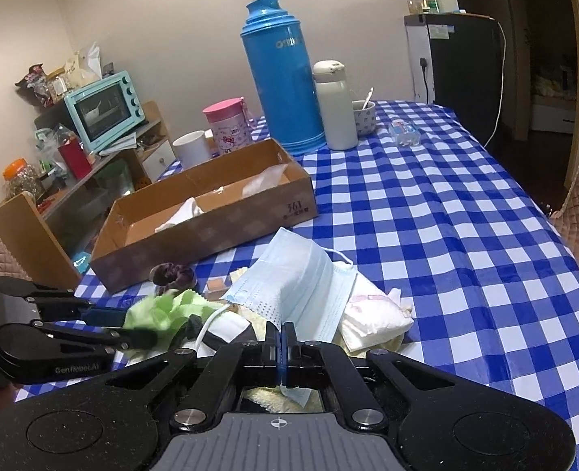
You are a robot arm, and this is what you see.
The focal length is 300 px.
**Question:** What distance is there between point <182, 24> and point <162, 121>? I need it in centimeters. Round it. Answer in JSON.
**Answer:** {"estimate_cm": 52}

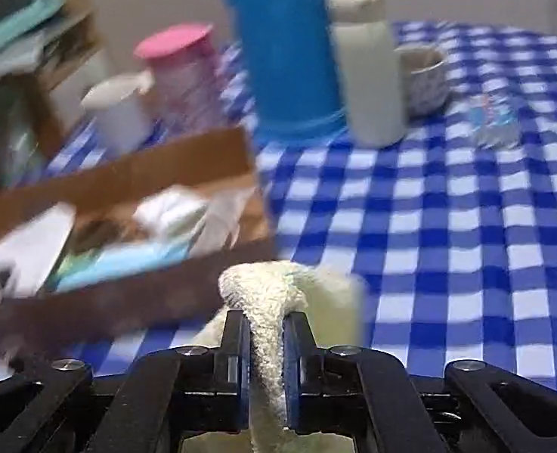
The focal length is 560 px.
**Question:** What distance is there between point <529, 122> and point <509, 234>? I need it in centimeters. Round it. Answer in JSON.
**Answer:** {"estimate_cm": 21}

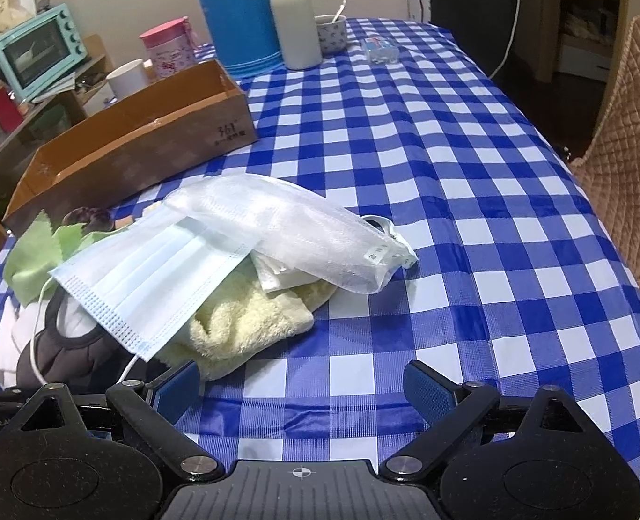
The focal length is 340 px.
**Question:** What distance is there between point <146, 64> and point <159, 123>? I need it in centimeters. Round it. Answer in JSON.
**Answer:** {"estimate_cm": 23}

